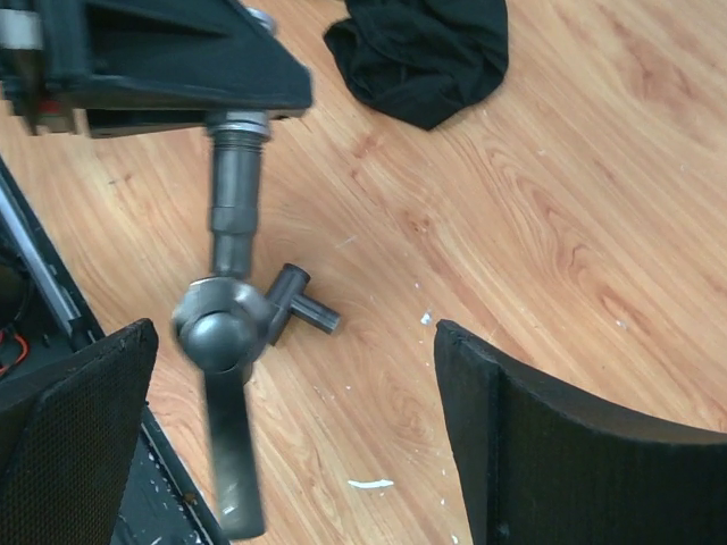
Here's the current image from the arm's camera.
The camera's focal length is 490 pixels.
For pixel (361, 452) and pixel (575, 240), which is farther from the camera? pixel (575, 240)
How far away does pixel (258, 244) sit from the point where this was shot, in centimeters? 42.0 cm
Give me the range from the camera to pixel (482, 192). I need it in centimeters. 44.8 cm
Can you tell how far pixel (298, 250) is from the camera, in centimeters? 42.0 cm
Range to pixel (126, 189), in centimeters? 42.5 cm
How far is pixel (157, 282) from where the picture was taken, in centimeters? 40.4 cm
